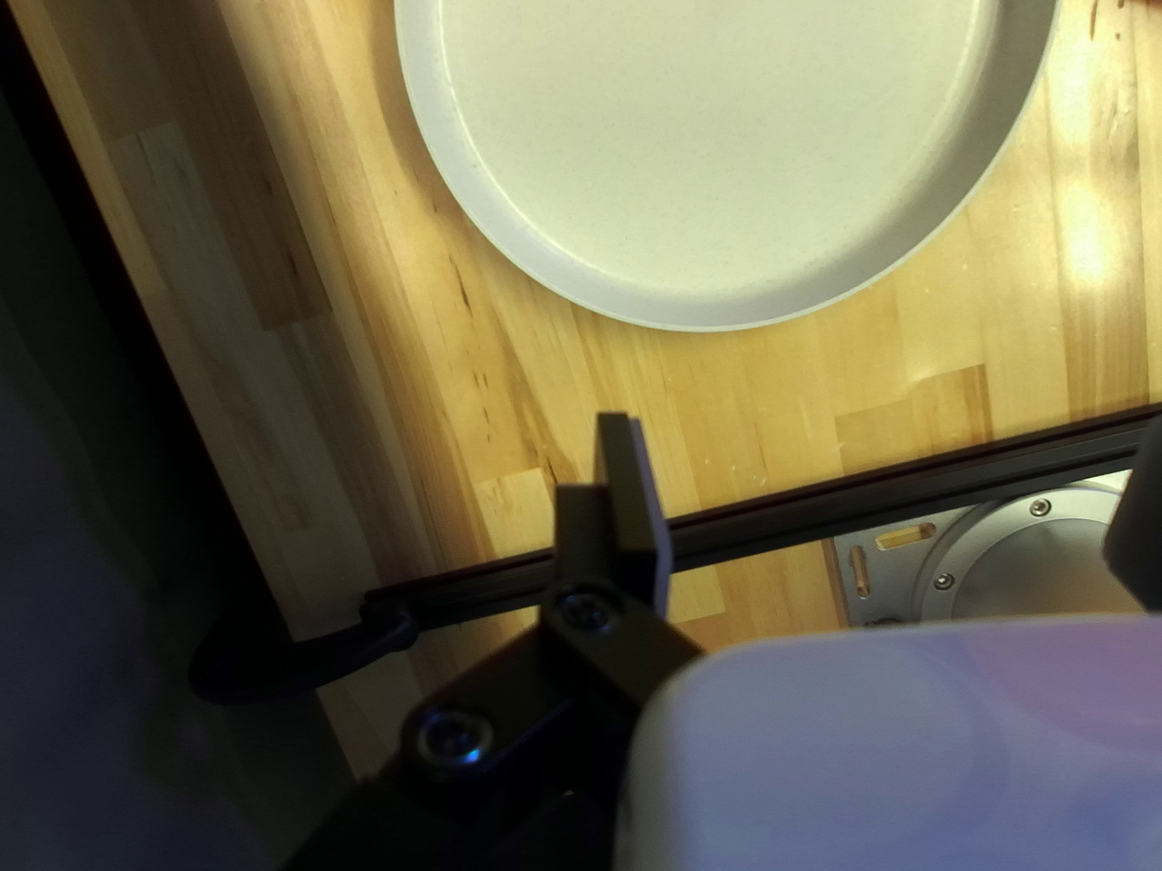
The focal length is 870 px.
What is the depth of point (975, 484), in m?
0.409
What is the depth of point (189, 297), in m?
0.395
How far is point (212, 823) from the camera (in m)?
0.453
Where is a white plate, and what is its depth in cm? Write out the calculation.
Position in the image: (725, 137)
Opposite edges: (434, 161), (994, 161)
Span in the image = 994 - 434 = 560 px
True span ≈ 22.5 cm
Depth = focal length * true span / span in the image = 870 * 22.5 / 560 = 35.0 cm
